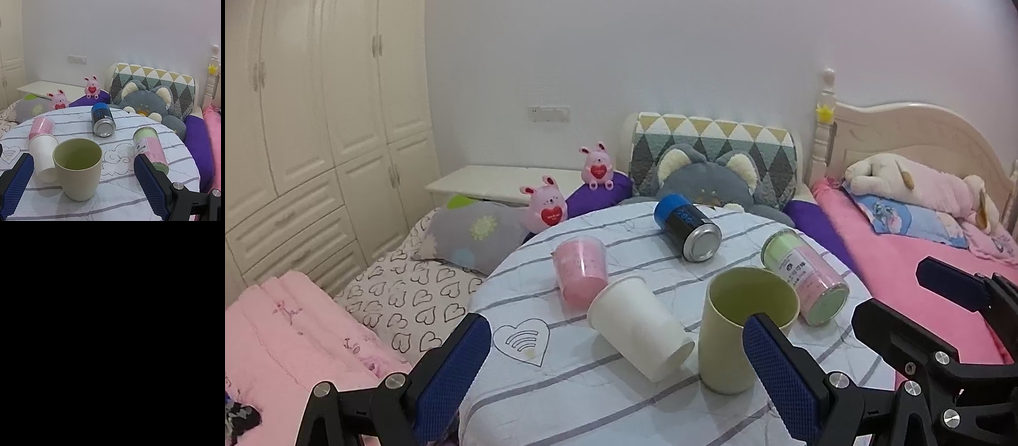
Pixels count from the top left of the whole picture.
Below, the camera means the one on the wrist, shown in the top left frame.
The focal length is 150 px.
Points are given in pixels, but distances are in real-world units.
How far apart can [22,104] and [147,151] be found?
4.341 feet

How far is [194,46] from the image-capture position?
1.001 m

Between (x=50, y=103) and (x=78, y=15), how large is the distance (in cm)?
105.3

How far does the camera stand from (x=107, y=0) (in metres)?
1.129

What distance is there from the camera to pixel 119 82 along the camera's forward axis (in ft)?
3.911

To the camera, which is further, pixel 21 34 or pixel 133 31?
pixel 21 34

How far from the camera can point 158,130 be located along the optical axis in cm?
48.9

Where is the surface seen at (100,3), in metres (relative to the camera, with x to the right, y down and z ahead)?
(-0.041, -0.989, 1.167)

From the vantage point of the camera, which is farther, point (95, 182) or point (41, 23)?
point (41, 23)

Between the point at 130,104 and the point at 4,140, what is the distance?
818 mm

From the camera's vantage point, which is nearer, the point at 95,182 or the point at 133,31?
the point at 95,182

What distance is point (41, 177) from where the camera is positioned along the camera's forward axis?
0.250m

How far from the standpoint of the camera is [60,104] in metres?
0.787

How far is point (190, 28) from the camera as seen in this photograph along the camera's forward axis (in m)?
0.955

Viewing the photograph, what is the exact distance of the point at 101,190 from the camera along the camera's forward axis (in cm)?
27.1

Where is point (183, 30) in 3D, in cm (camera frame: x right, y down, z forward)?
(60.5, -62.4, 99.3)

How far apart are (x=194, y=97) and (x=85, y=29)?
1.148 m
